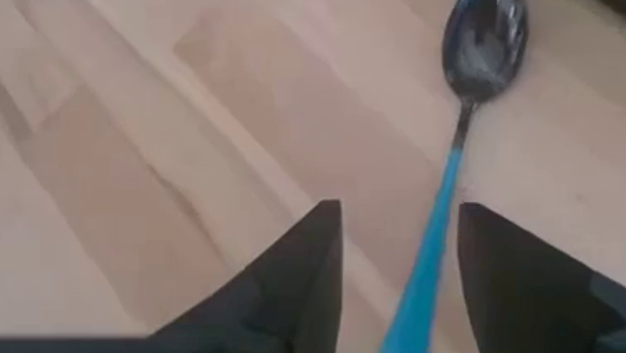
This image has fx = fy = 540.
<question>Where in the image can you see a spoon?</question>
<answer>457,161</answer>
